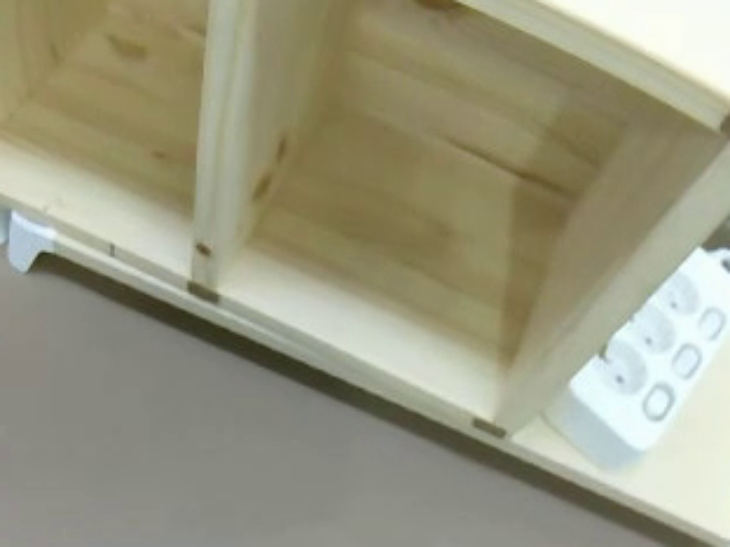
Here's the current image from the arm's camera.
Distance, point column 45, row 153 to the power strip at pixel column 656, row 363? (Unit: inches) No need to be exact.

approximately 16 in

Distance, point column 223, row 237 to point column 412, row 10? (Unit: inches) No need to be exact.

approximately 7 in

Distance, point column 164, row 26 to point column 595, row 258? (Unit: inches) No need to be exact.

approximately 14 in

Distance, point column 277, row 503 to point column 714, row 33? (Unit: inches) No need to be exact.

approximately 14 in

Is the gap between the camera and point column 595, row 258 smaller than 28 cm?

nope

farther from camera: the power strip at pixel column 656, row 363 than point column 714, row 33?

yep

